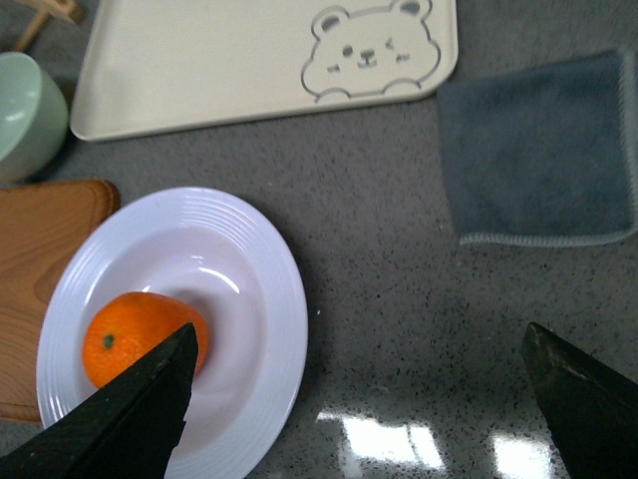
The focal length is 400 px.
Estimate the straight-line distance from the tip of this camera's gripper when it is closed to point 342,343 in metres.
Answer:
0.171

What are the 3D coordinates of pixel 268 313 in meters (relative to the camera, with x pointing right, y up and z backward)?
(-0.033, -0.045, -0.256)

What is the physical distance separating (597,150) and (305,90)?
0.216 meters

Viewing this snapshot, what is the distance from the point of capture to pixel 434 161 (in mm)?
282

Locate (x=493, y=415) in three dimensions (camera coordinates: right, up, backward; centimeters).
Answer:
(10.0, -9.8, -22.7)

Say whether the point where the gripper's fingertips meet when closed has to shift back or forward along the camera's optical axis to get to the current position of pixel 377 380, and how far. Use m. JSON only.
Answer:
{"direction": "forward", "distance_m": 0.151}

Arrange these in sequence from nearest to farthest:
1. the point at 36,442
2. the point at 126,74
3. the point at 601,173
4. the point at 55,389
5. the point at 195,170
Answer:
1. the point at 36,442
2. the point at 601,173
3. the point at 55,389
4. the point at 195,170
5. the point at 126,74

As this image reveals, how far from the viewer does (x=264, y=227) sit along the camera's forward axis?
27.0 cm

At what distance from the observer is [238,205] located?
28.1cm

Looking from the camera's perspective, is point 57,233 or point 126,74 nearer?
point 57,233

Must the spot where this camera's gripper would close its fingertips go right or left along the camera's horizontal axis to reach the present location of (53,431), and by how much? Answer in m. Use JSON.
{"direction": "left", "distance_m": 0.052}

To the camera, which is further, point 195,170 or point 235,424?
point 195,170

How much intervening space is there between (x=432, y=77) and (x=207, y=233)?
0.673 feet

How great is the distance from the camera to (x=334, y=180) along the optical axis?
302mm

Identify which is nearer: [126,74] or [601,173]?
[601,173]

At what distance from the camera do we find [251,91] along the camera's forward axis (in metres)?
0.350

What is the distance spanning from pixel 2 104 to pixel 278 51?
306mm

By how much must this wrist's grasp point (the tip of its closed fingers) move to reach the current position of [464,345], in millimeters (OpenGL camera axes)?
(81, -39, -142)

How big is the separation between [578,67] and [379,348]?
0.736ft

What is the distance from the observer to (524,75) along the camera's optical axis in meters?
0.268

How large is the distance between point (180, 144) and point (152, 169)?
3.6 cm

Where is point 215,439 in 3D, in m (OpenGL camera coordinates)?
(-0.065, -0.122, -0.246)

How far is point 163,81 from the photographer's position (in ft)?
1.276

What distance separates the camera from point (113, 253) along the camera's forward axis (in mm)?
309

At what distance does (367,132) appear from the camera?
0.306 meters

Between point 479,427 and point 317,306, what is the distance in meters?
0.124

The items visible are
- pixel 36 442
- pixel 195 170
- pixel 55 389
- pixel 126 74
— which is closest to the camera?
pixel 36 442
